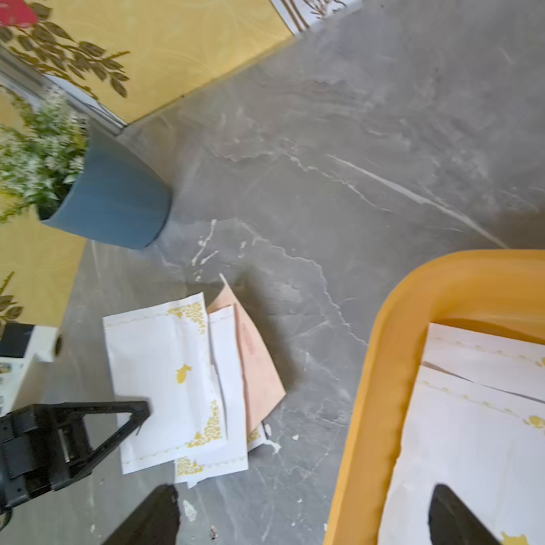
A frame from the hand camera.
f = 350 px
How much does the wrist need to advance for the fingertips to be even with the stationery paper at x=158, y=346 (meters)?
0.226 meters

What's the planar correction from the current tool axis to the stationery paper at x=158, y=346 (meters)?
left by 0.137 meters / down by 0.097 meters

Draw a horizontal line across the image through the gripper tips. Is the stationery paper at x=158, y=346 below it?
no

